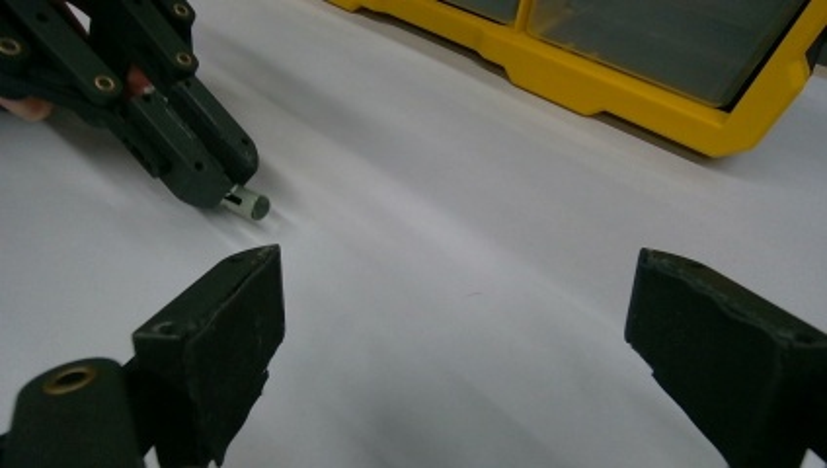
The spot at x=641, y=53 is 3.7 cm above the work surface.
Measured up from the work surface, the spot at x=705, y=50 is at 4.8 cm.
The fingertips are 4.2 cm off the work surface.
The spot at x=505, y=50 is 1.9 cm above the work surface.
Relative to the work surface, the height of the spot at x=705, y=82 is 3.5 cm.
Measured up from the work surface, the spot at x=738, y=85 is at 3.8 cm.
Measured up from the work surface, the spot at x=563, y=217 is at 0.0 cm.
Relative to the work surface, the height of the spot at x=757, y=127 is 2.9 cm.
